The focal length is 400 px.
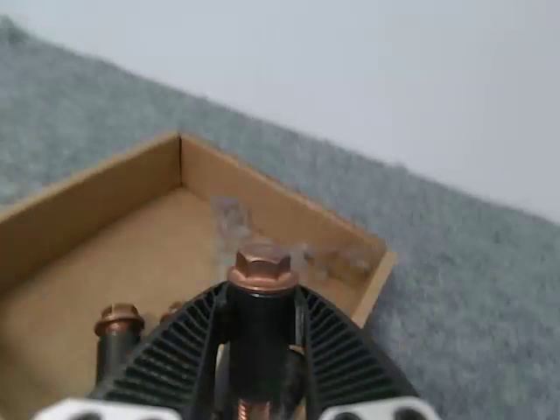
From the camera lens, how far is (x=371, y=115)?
1.214ft

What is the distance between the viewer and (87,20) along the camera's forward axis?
1.377ft

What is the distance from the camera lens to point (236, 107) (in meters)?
0.42

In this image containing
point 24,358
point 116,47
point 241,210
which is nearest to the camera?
point 24,358

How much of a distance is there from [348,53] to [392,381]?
31.1 centimetres

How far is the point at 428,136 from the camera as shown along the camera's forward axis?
0.36m

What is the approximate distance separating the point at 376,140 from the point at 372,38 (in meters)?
0.10

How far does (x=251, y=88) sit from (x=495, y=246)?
0.874ft

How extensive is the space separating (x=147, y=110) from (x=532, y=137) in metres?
0.34

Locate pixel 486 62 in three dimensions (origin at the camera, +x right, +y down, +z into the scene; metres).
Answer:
(0.163, -0.112, 0.309)

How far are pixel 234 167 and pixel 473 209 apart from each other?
229 mm

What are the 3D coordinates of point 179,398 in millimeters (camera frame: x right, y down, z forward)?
(-19, 38, 78)

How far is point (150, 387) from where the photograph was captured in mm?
80

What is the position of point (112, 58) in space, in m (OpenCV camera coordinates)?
(-0.180, -0.164, 0.439)

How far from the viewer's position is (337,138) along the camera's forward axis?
39.7 centimetres

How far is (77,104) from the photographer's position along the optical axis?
0.37 metres

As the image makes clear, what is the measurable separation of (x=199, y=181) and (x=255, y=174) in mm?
54

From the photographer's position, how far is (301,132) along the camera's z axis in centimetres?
40.8

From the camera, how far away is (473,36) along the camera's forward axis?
0.30 metres

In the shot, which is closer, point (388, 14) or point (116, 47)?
point (388, 14)

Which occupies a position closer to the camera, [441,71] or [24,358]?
[24,358]

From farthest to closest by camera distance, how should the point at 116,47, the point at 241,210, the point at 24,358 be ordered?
the point at 116,47, the point at 241,210, the point at 24,358
